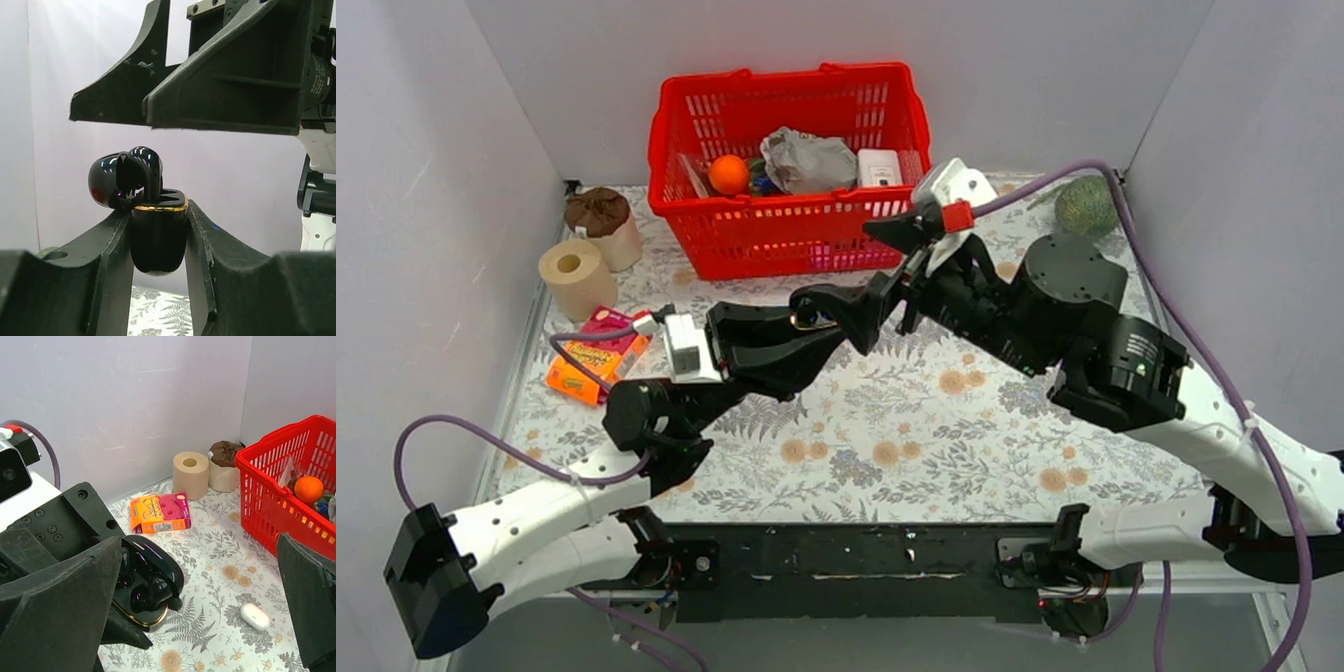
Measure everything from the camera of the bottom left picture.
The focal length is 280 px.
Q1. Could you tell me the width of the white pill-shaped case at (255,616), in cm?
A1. Around 3.9 cm across.

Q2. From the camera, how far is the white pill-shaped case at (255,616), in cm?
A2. About 57.7 cm.

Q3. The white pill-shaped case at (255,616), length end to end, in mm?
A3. 68 mm.

